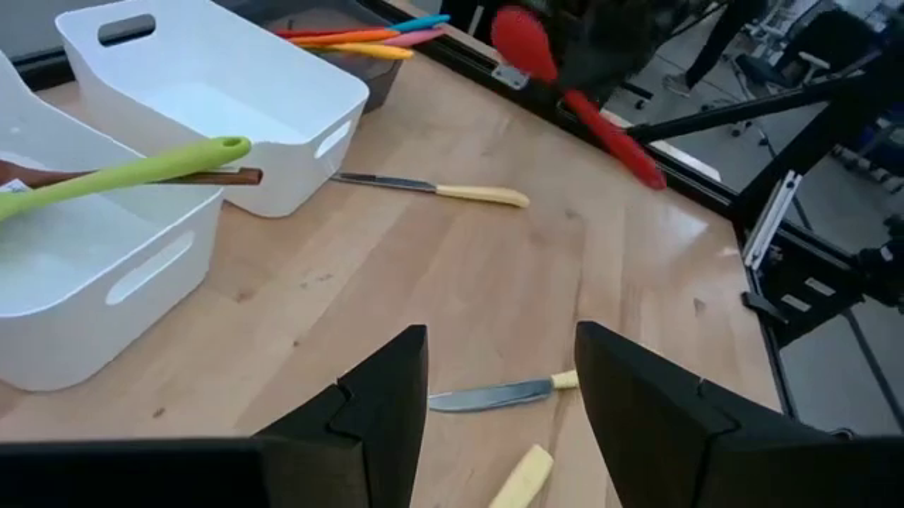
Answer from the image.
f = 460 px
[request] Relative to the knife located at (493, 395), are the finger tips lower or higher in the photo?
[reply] Higher.
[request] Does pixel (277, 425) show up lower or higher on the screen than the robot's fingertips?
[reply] Lower.
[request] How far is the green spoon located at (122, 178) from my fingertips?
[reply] 9.9in.
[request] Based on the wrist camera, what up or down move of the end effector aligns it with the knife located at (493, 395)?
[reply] 5.8in down.
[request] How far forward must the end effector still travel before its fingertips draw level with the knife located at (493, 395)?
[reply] 6.9in.
